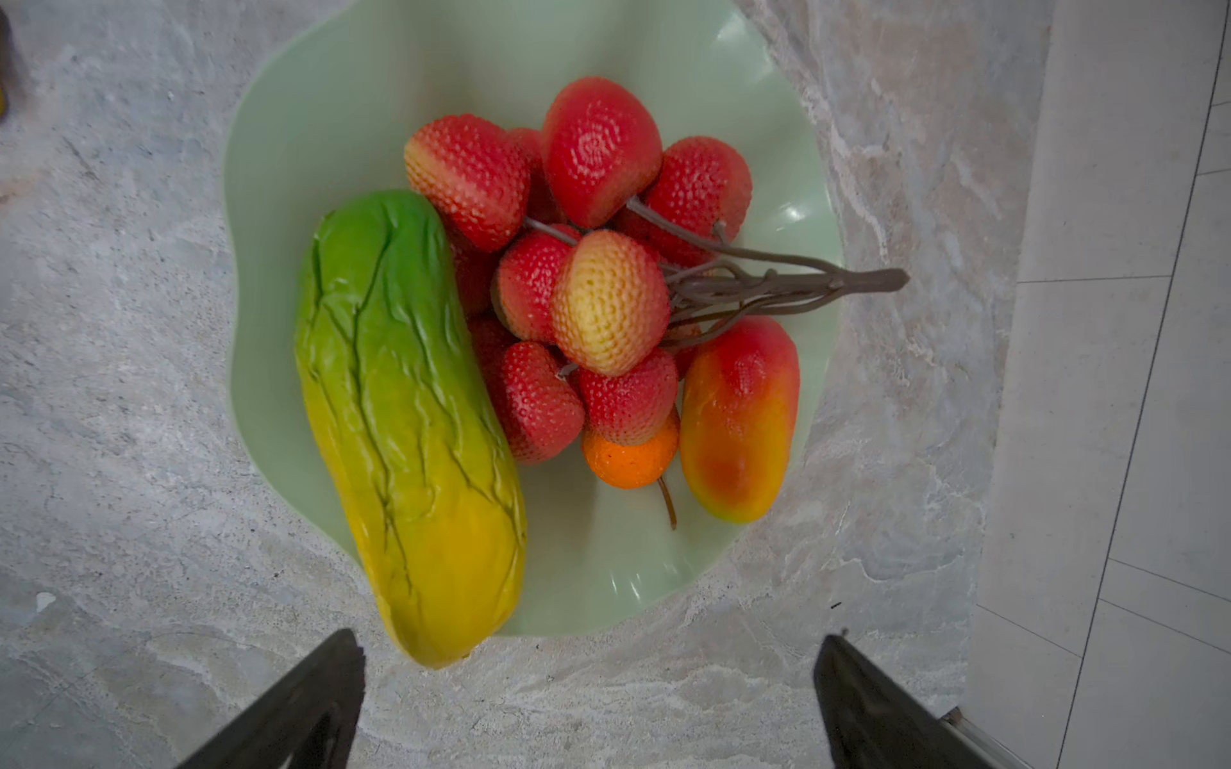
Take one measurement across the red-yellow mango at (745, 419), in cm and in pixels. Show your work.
Actual size ≈ 4.4 cm
Edge pixels: (681, 416), (796, 423)
Size in the image = sqrt((796 - 681)^2 + (423 - 416)^2) = 115 px
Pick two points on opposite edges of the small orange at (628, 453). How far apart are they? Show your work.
Actual size ≈ 3.8 cm
Edge pixels: (587, 462), (678, 443)
Size in the image = sqrt((678 - 587)^2 + (462 - 443)^2) = 93 px
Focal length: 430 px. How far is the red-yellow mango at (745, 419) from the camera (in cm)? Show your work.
Depth = focal length * actual size / size in the image = 430 * 4.4 / 115 = 16.5 cm
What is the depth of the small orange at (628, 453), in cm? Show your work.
Depth = focal length * actual size / size in the image = 430 * 3.8 / 93 = 17.6 cm
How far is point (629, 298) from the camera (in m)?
0.11
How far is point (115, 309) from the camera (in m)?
0.15
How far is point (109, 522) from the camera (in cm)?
16.1
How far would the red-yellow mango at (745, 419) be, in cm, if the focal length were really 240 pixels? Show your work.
Depth = focal length * actual size / size in the image = 240 * 4.4 / 115 = 9.2 cm
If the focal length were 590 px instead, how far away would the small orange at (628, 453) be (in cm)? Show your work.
Depth = focal length * actual size / size in the image = 590 * 3.8 / 93 = 24.1 cm
